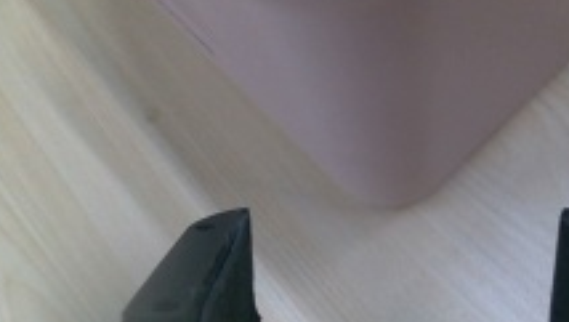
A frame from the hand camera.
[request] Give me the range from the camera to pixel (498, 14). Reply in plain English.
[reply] Somewhere near 13.5 centimeters.
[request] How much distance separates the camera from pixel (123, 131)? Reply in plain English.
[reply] It's about 24.0 centimeters away.
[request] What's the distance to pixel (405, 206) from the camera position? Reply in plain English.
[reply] It's 19.6 centimeters away.
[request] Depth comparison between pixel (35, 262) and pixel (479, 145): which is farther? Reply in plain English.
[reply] Pixel (35, 262) is more distant.
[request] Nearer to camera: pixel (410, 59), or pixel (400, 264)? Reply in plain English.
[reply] Pixel (410, 59) is closer.
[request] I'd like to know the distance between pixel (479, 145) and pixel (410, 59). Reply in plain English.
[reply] Roughly 8.1 centimeters.
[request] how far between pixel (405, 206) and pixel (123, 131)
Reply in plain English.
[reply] I get 11.7 centimeters.
